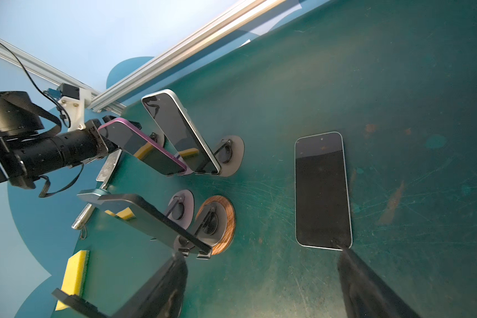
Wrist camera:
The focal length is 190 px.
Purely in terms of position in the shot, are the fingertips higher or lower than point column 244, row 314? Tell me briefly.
In the shot, the fingertips appear higher than point column 244, row 314.
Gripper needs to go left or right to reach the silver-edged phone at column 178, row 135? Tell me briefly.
Left, that's it.
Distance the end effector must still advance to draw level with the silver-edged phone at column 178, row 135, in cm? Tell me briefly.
About 21.5 centimetres.
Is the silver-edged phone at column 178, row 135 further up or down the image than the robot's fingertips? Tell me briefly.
In the image, the silver-edged phone at column 178, row 135 appears further up.
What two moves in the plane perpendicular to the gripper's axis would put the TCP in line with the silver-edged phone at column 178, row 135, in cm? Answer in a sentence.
You'd move 12.4 centimetres left and 2.3 centimetres down.
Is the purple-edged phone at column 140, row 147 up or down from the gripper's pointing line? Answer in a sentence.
It's down in the gripper's frame.
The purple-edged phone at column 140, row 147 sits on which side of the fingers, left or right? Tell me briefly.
The purple-edged phone at column 140, row 147? left.
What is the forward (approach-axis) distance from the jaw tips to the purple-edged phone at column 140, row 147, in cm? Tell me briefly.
About 24.2 centimetres, forward only.
